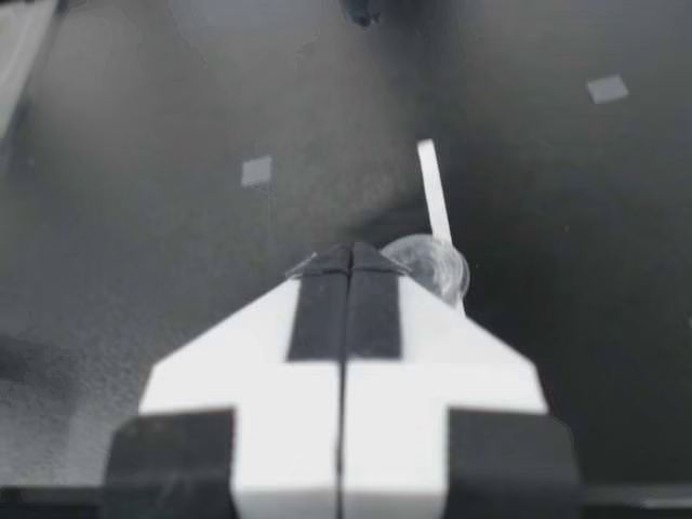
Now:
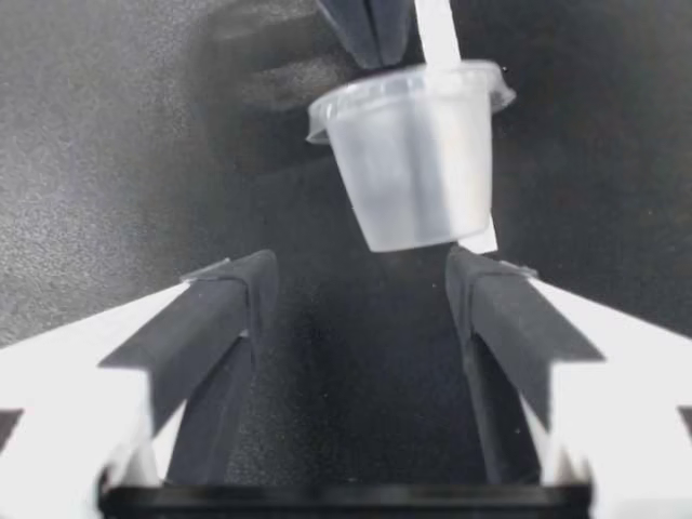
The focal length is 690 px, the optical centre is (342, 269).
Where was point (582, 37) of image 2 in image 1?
[513, 247]
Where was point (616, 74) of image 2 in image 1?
[529, 265]
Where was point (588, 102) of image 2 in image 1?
[515, 277]
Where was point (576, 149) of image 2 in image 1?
[508, 299]
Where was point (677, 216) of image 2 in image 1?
[556, 330]
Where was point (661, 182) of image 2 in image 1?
[549, 314]
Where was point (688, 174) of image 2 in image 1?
[562, 311]
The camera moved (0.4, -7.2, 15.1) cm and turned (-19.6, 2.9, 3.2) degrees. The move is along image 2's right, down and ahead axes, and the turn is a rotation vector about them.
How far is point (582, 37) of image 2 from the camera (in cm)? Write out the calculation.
Same point in image 1: (513, 247)
Lens distortion: small
With the camera's turn undone = (513, 247) rotated by (19.6, -2.9, -3.2) degrees = (479, -9)
Disparity in x = 479 − 582 = -103 px
Pixels from centre = 479 − 342 = 137 px
Depth = (focal length × move right − pixels from centre × move ahead) / disparity = (690 × 0.4 − 137 × 15.1) / (-103) = (276 − 2068.7) / (-103) = -1792.7 / (-103) = 17.4 cm
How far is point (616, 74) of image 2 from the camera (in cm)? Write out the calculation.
Same point in image 1: (529, 265)
Lens distortion: small
With the camera's turn undone = (529, 265) rotated by (19.6, -2.9, -3.2) degrees = (495, 10)
Disparity in x = 495 − 616 = -121 px
Pixels from centre = 495 − 342 = 153 px
Depth = (focal length × move right − pixels from centre × move ahead) / disparity = (690 × 0.4 − 153 × 15.1) / (-121) = (276 − 2310.3) / (-121) = -2034.3 / (-121) = 16.8 cm
